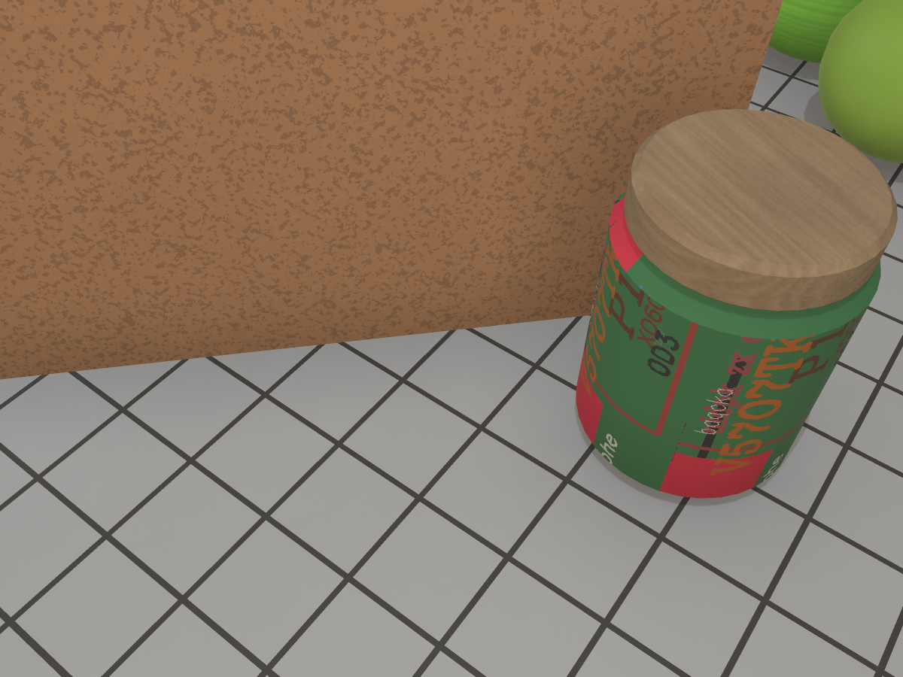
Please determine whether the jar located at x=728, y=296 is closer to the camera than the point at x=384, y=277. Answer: yes
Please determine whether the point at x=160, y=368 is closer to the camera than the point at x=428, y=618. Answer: no
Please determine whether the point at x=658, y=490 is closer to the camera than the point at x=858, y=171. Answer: no
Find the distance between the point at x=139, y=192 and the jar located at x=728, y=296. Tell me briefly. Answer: Estimated: 6.5 inches.
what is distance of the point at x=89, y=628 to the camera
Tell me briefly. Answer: 9.4 inches, roughly.
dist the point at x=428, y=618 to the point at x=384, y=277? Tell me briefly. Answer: Close to 4.3 inches.
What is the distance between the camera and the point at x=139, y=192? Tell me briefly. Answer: Its depth is about 9.7 inches.
